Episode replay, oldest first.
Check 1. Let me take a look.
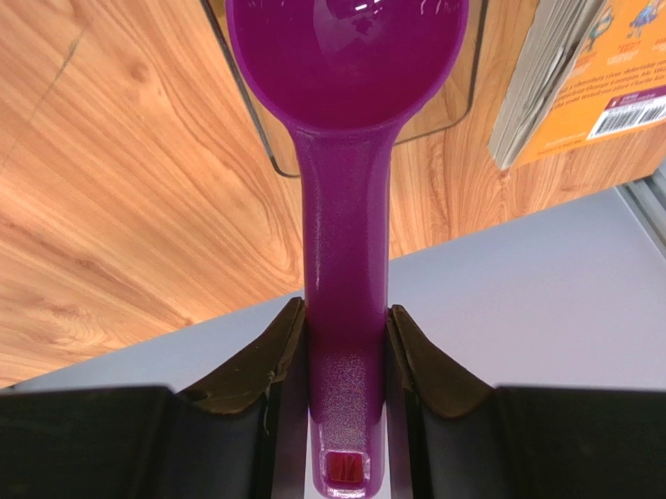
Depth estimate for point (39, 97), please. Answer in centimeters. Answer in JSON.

{"estimate_cm": 18.8}

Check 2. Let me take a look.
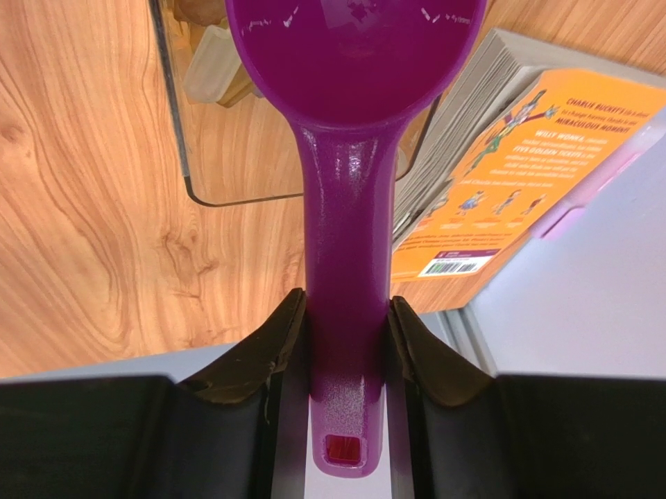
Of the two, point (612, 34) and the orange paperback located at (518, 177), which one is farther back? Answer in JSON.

{"estimate": "orange paperback located at (518, 177)"}

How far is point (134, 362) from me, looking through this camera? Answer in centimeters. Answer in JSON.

{"estimate_cm": 40.6}

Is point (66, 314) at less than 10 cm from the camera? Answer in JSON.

{"estimate": false}

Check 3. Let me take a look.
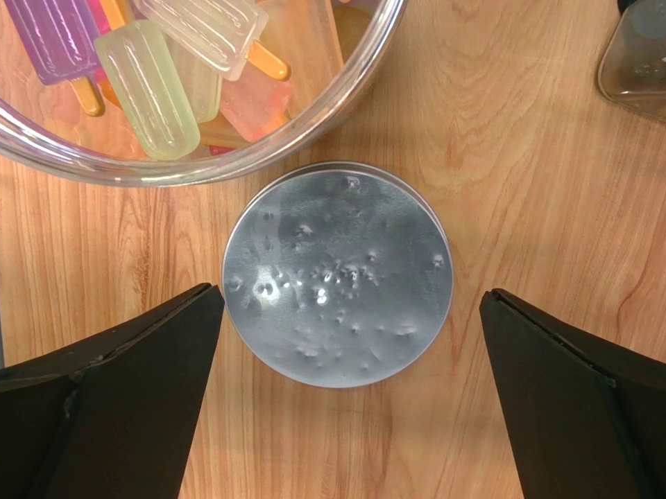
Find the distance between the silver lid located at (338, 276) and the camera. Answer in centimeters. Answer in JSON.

{"estimate_cm": 15.1}

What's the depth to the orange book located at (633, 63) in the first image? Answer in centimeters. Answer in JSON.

{"estimate_cm": 23.3}

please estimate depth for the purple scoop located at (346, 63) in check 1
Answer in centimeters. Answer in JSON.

{"estimate_cm": 9.0}

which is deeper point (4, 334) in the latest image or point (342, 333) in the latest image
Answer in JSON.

{"estimate": "point (4, 334) in the latest image"}

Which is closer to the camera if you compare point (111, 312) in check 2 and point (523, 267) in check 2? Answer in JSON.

{"estimate": "point (111, 312) in check 2"}

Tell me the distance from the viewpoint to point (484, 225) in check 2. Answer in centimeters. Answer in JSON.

{"estimate_cm": 30.7}

